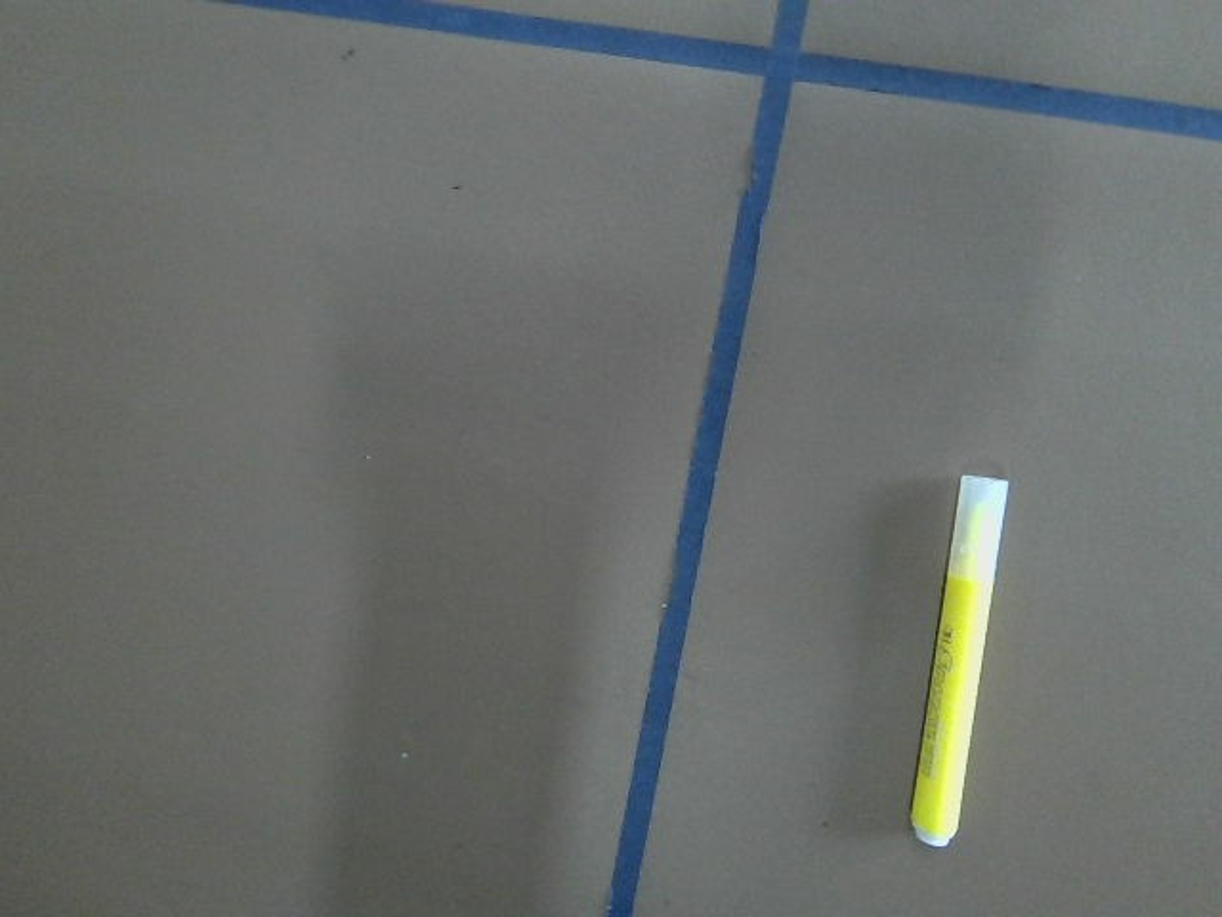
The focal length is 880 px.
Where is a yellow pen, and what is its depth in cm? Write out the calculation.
Pixel: (982, 495)
Endpoints: (930, 845), (984, 478)
Size in the image = sqrt((984 - 930)**2 + (845 - 478)**2) = 371 px
Real size ~ 13.4 cm
Depth = focal length * real size / size in the image = 880 * 13.4 / 371 = 31.8 cm
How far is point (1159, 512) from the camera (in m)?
0.31
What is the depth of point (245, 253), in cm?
33.8
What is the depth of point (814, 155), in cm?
31.5
